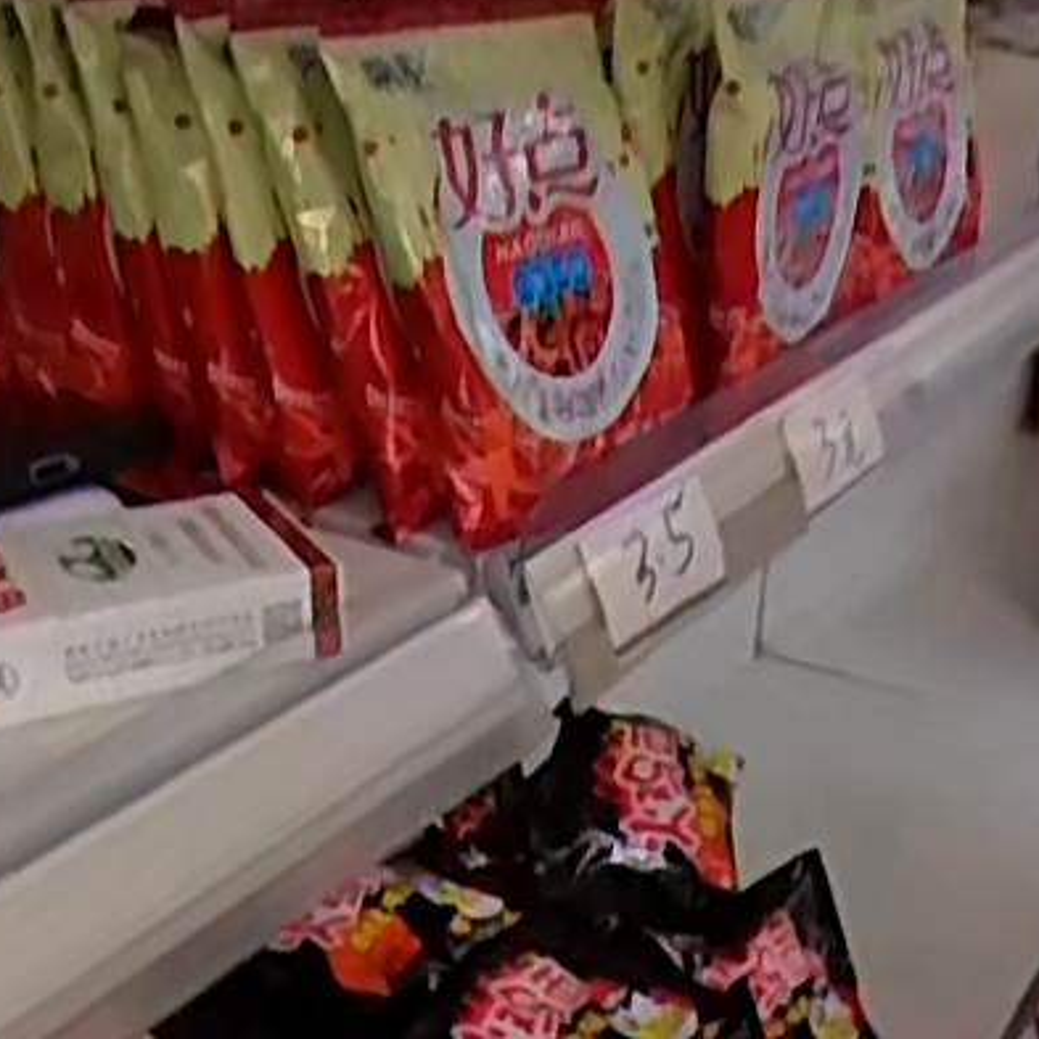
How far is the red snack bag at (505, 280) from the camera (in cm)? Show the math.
Endpoints: (364, 34), (505, 540)
True size ≈ 15.1 cm
Apparent size = √((505 − 364)² + (540 − 34)²) = 525 px
Focal length ≈ 1690 px
Depth = focal length × true size ÷ apparent size = 1690 × 15.1 ÷ 525 = 48.6 cm
